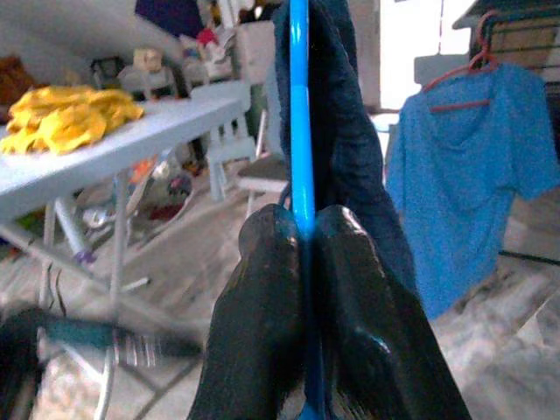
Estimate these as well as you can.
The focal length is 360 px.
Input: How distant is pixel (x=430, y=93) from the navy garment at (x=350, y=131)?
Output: 73 cm
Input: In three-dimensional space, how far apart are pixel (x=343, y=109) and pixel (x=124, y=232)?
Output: 86 cm
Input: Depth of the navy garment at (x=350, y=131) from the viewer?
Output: 15 cm
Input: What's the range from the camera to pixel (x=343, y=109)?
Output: 15 cm
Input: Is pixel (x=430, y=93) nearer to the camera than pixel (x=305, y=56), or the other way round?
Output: Pixel (x=305, y=56)
